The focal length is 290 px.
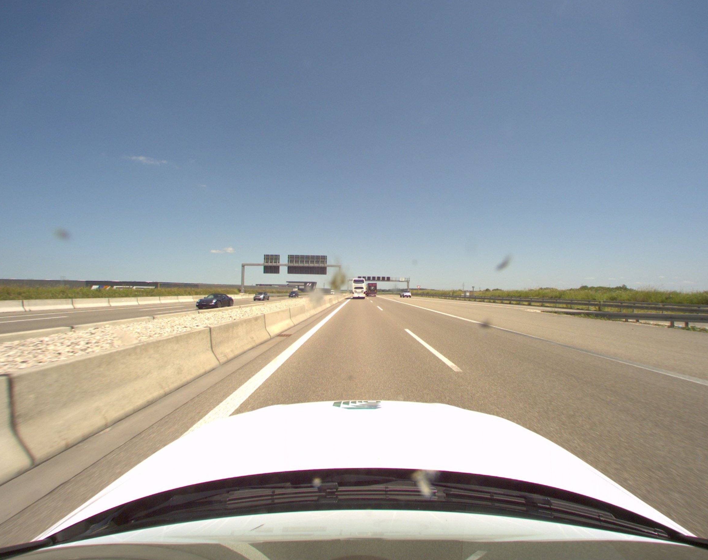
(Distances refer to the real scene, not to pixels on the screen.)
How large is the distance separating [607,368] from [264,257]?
65.9 meters

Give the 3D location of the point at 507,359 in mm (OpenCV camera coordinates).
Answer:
(3399, 1741, 6485)

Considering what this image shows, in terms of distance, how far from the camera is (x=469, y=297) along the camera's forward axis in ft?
165

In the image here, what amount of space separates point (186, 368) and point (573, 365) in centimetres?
737

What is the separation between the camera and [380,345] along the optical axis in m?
8.31

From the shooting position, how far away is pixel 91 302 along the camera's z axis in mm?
25981

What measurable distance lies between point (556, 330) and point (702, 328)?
18.3 ft

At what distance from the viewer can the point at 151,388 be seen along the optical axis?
416 cm

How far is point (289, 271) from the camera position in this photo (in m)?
66.1

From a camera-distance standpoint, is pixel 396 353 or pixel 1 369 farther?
pixel 396 353

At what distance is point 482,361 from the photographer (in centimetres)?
634

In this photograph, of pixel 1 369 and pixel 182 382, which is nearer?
pixel 1 369

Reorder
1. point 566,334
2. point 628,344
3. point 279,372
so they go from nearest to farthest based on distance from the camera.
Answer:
point 279,372, point 628,344, point 566,334

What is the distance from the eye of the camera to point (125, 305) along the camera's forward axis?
29.6 m

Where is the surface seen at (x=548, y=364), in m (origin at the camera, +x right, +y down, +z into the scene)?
(4.01, 1.72, 6.04)

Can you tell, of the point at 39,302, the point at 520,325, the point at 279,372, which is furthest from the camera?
the point at 39,302

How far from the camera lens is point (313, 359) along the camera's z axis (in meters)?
6.65

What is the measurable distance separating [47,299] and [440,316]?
105 feet

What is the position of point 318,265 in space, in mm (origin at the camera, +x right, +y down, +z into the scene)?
(-7832, -3124, 65302)

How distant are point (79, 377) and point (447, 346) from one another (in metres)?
7.51

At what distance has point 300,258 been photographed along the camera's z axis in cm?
6619

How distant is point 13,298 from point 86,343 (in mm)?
28658
